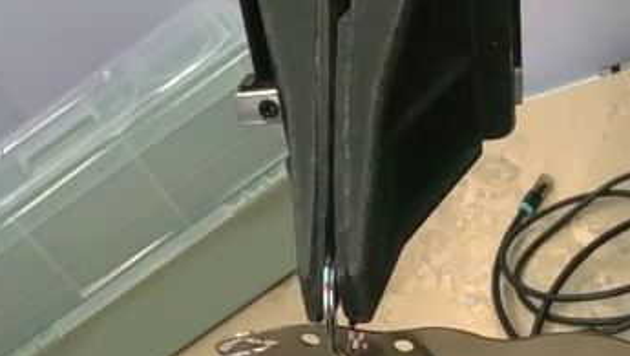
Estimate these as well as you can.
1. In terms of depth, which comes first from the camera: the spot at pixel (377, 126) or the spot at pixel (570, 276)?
The spot at pixel (377, 126)
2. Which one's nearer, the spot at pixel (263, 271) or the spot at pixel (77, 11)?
The spot at pixel (263, 271)
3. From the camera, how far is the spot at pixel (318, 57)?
16.3 cm
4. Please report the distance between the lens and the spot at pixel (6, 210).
64.5 cm
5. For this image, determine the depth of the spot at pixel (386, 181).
16.3 cm
